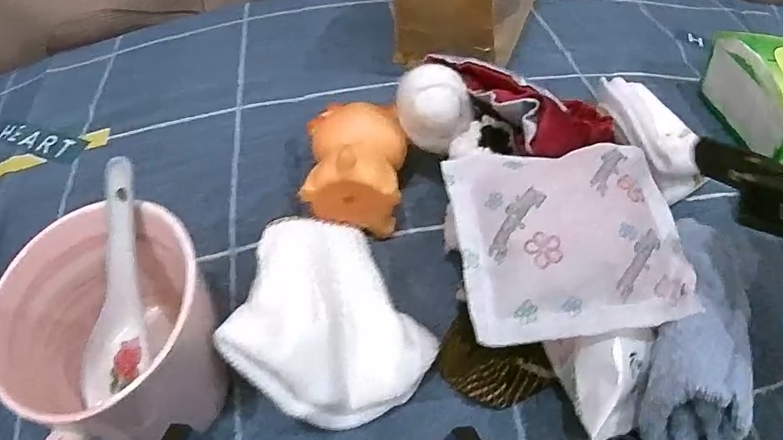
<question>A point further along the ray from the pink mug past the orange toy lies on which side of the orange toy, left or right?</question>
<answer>Right</answer>
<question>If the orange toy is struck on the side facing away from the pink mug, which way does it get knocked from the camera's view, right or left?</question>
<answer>Left</answer>
